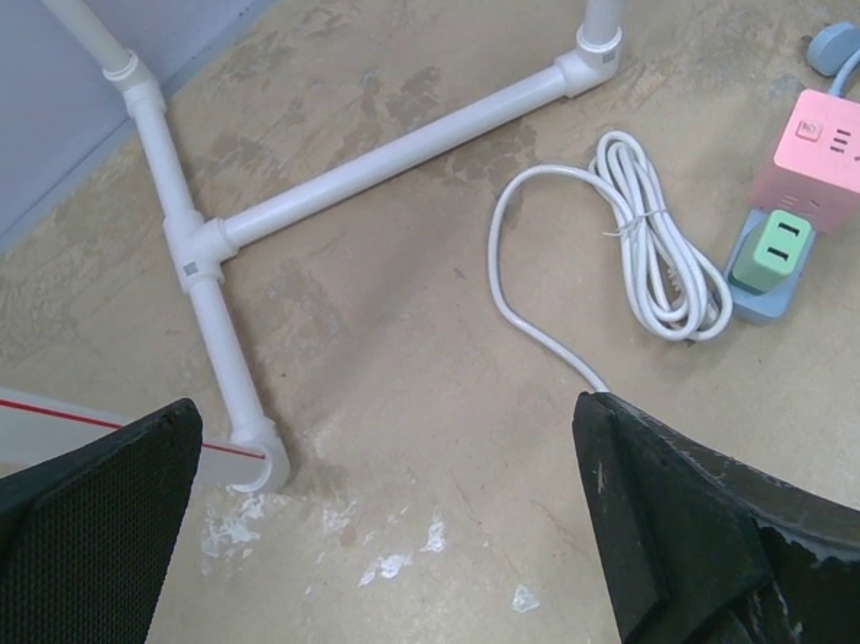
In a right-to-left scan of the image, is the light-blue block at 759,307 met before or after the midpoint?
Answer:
before
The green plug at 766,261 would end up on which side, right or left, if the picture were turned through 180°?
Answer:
left
